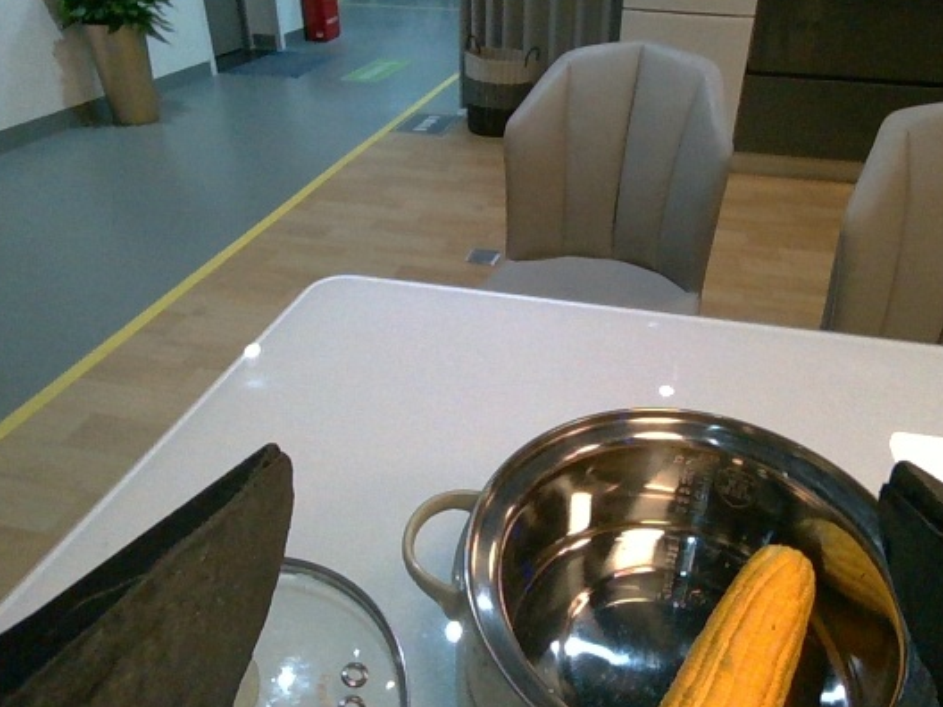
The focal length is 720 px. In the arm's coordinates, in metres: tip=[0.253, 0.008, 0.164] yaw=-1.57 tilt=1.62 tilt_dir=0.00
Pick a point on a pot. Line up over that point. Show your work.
Pot: at (538, 504)
Spot straight below the gripper: below the image
Gap right in the image: about 0.009 m
Gap up in the image: about 0.244 m
Image right, in the arm's axes = (cos(yaw), sin(yaw)) = (cos(-1.57), sin(-1.57)) = (0.001, -1.000)
Image up, in the arm's axes = (-sin(yaw), cos(yaw)) = (1.000, 0.001)
Move = gap right * image right + gap up * image up = 0.009 * (0.001, -1.000) + 0.244 * (1.000, 0.001) = (0.244, -0.009) m
Goal = tip + move = (0.253, 0.008) + (0.244, -0.009) = (0.497, -0.001) m
Distance to move = sqrt(0.244^2 + (-0.009)^2) = 0.244 m
Already lined up (within 0.02 m)? 0.244 >= 0.02, so no
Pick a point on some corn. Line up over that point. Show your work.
Corn: at (738, 647)
Spot straight below the gripper: below the image
Gap right in the image: about 0.100 m
Gap up in the image: about 0.147 m
Image right, in the arm's axes = (cos(yaw), sin(yaw)) = (cos(-1.57), sin(-1.57)) = (0.001, -1.000)
Image up, in the arm's axes = (-sin(yaw), cos(yaw)) = (1.000, 0.001)
Move = gap right * image right + gap up * image up = 0.100 * (0.001, -1.000) + 0.147 * (1.000, 0.001) = (0.147, -0.100) m
Goal = tip + move = (0.253, 0.008) + (0.147, -0.100) = (0.400, -0.092) m
Distance to move = sqrt(0.147^2 + (-0.100)^2) = 0.178 m
Already lined up (within 0.02 m)? 0.178 >= 0.02, so no
